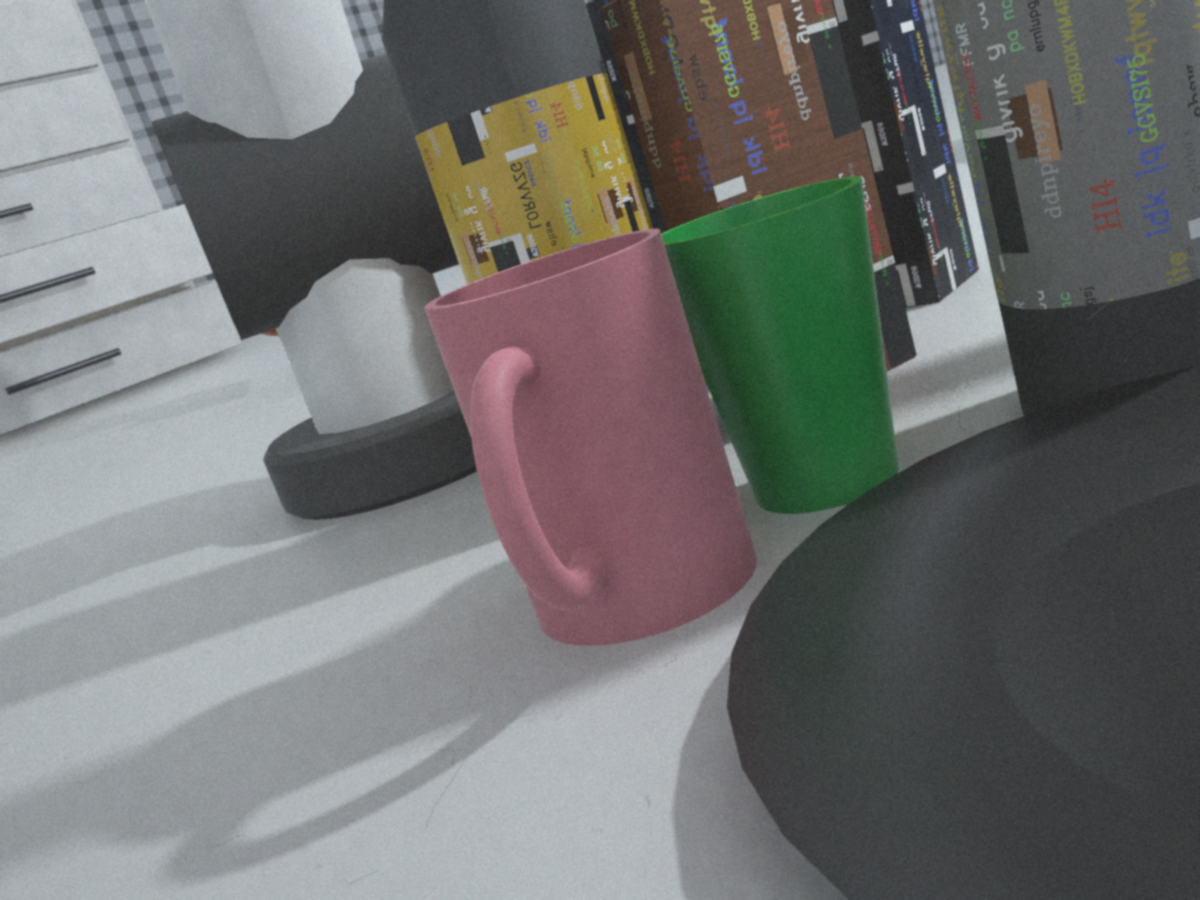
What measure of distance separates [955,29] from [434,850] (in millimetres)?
266

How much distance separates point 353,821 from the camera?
0.825ft

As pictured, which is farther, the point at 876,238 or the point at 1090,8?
the point at 876,238

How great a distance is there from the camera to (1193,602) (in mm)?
222

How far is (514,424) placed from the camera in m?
0.283

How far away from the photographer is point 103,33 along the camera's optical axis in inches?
92.32

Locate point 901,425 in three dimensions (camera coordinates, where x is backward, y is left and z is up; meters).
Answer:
(-0.393, -0.109, 0.009)

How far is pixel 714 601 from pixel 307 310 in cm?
29.6

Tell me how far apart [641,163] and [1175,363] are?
369 millimetres

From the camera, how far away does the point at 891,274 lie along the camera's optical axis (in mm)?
459

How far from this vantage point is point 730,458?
419 millimetres

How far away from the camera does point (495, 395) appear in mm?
251

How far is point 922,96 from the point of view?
1.807 ft

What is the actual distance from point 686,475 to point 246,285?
28.5 centimetres

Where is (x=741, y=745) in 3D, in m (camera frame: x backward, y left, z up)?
(-0.203, -0.026, -0.055)

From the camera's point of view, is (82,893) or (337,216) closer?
(82,893)

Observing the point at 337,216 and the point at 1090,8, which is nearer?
the point at 1090,8
